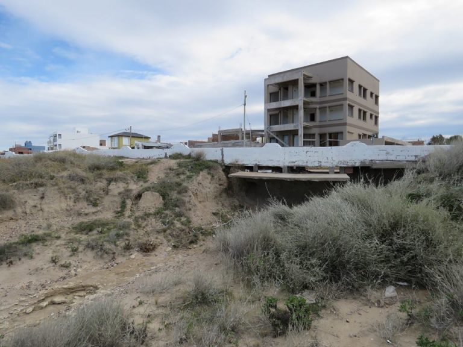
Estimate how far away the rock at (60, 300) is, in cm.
546.1
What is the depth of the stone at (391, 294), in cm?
392.8
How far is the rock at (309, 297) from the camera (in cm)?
410.5
